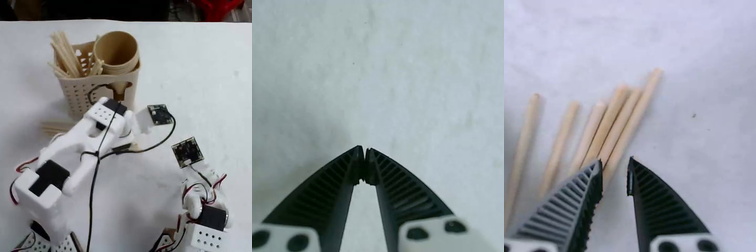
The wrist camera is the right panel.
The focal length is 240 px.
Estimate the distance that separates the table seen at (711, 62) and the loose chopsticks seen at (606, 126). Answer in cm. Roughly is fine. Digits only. 6
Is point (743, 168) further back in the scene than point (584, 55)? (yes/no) Yes
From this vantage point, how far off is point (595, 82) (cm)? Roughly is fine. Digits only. 12
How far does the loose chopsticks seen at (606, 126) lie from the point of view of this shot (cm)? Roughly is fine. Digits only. 13
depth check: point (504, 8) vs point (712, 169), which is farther point (712, 169)
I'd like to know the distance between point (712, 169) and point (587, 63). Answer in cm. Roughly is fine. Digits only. 9
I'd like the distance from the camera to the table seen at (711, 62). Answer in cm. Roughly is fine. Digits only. 12
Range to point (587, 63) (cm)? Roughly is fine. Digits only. 12
